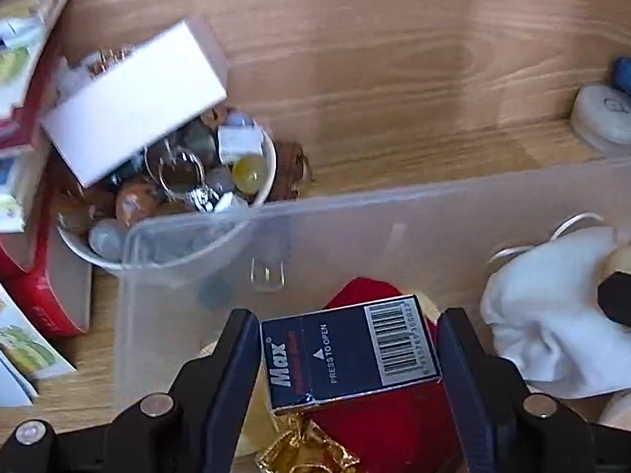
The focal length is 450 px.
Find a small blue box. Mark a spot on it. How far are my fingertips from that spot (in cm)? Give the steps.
Where the fingertips would meet: at (349, 323), depth: about 13.1 cm
Small blue box: at (360, 349), depth: about 11.6 cm
Ahead = object depth - fingertip depth = 11.6 - 13.1 = -1.5 cm
Right of the fingertips: about 0.3 cm
Down from the fingertips: about 0.3 cm
Total distance = sqrt(ahead^2 + right^2 + down^2) = sqrt((-1.5)^2 + 0.3^2 + 0.3^2) = 1.6 cm
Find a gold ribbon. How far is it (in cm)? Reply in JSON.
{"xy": [304, 461], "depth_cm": 11.5}
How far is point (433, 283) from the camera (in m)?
0.21
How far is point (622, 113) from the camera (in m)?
0.30
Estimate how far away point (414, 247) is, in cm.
18.4
